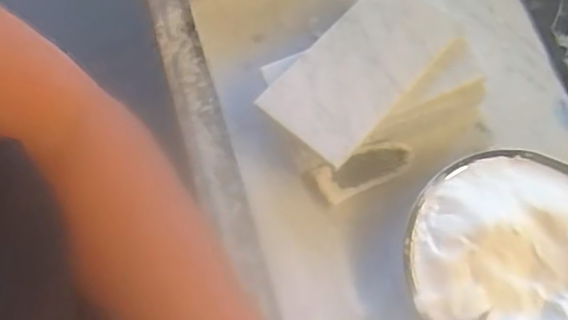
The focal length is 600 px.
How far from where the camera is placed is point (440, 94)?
1.358ft

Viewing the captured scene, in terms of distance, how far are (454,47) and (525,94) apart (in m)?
0.078

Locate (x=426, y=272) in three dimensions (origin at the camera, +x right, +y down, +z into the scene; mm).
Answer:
(89, 69, 368)

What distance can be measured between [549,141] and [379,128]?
0.444ft

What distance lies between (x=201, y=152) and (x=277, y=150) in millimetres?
64

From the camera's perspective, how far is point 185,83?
48.9 centimetres

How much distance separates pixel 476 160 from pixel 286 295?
158 millimetres

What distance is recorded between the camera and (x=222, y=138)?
0.465 m

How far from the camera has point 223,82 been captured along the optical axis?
475 mm

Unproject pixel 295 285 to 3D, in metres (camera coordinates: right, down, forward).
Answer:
(0.010, 0.085, 0.413)

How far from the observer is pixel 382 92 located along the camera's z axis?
0.407 metres

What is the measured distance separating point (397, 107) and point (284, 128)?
8.0 cm

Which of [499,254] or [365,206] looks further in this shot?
[365,206]

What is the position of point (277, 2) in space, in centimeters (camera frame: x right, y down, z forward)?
(-0.4, -13.0, 48.8)

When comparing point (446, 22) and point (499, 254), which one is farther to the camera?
point (446, 22)

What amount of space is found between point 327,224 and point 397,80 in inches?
4.44

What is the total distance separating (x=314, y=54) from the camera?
1.388 ft

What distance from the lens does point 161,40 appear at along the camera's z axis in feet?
1.673

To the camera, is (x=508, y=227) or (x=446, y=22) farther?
(x=446, y=22)

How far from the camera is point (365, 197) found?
1.385ft

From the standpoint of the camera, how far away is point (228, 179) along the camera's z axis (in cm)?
45.2
